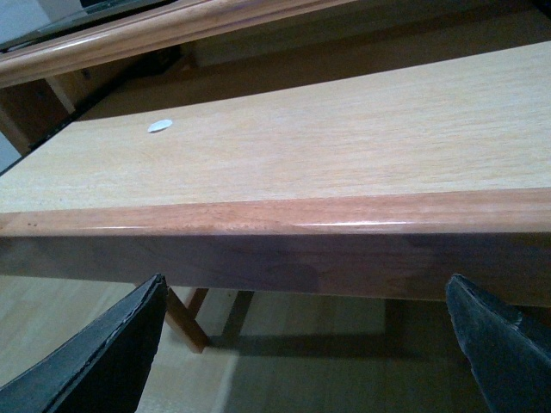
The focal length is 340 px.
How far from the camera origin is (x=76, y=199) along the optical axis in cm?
26.1

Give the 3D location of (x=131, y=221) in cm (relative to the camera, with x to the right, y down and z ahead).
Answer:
(-7.4, 0.6, 17.5)

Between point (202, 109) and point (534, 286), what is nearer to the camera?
point (534, 286)

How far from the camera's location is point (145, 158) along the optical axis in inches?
11.24

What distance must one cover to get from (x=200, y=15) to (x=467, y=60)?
0.692 ft

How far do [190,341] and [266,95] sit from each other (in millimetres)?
760

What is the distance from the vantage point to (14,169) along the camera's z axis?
1.138 ft

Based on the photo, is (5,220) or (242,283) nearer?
(242,283)

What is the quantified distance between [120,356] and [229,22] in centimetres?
26.5

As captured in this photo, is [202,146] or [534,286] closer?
[534,286]

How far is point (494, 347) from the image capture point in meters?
0.082

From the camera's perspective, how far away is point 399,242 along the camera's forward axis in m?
0.129

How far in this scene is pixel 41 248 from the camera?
203 mm

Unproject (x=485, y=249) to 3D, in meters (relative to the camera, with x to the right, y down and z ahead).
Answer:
(0.074, 0.014, 0.120)

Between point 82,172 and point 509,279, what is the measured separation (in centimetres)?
31.2

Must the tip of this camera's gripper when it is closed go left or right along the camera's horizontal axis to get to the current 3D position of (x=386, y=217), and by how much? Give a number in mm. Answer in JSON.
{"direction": "right", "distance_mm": 34}

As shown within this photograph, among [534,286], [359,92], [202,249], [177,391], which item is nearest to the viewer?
[534,286]

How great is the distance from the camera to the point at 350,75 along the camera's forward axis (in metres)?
0.302

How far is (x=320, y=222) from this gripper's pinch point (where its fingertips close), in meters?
0.044

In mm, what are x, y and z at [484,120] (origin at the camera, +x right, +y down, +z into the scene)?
(123, -53, 200)

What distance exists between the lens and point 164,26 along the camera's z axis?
0.276 meters

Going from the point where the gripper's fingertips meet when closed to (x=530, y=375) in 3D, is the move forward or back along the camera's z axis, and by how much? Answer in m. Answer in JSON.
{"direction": "back", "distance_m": 0.028}

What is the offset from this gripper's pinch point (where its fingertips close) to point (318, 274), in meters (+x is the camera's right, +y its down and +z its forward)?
(0.011, 0.006, 0.053)

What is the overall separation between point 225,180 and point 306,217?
0.100m

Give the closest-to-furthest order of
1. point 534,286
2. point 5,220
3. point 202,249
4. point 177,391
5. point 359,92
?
point 534,286
point 202,249
point 5,220
point 359,92
point 177,391

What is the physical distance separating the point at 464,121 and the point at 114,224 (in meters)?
0.208

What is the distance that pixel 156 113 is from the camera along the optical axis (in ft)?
1.191
